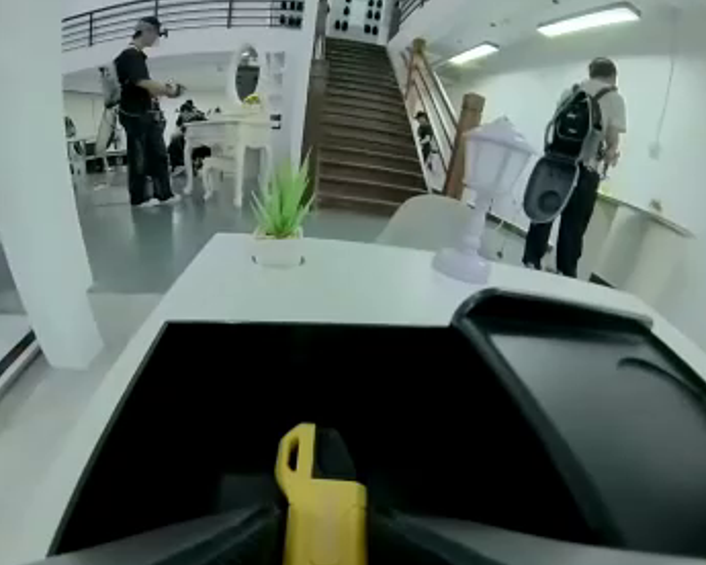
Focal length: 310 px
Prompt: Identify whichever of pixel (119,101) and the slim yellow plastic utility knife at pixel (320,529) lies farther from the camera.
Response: pixel (119,101)

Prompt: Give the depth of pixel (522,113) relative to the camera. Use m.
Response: 3.77 m

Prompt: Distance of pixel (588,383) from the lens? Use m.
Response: 0.10 m

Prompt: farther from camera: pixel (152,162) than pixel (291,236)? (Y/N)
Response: Y

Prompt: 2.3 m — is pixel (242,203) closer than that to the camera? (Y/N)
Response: N

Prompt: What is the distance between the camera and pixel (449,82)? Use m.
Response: 5.22 m

